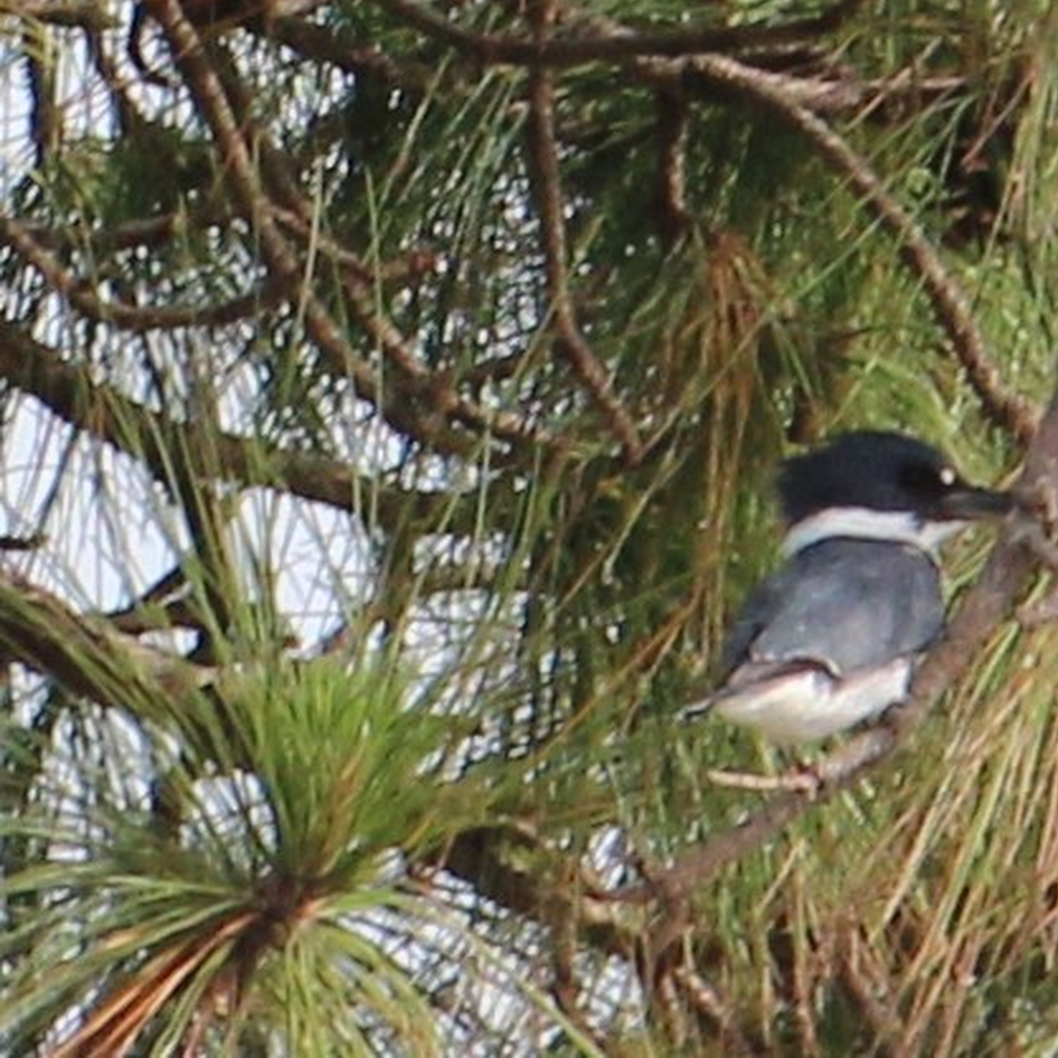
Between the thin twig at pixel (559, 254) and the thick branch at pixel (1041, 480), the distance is 54 centimeters.
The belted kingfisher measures 12 centimeters across.
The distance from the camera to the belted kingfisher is 412 centimeters.
